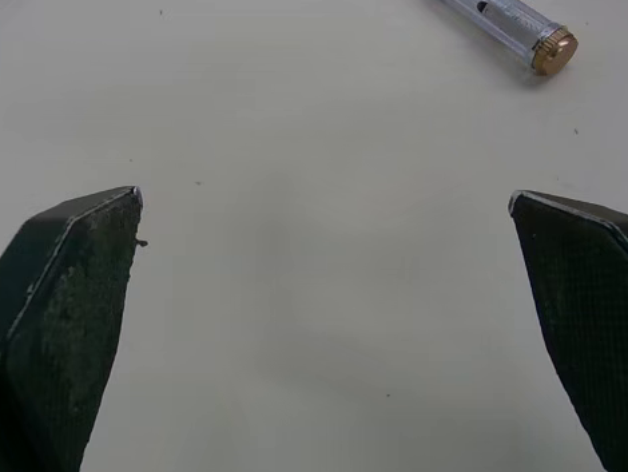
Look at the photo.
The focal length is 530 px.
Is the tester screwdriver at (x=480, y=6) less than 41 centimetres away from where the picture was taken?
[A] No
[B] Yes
B
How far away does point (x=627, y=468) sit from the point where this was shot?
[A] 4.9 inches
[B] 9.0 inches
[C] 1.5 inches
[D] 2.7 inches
D
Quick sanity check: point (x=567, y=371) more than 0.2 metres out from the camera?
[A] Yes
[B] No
B
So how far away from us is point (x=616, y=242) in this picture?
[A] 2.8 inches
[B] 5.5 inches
A
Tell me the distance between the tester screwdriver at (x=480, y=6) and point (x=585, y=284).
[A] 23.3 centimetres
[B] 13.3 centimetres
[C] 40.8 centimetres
B
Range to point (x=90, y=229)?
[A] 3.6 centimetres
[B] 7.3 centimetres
B
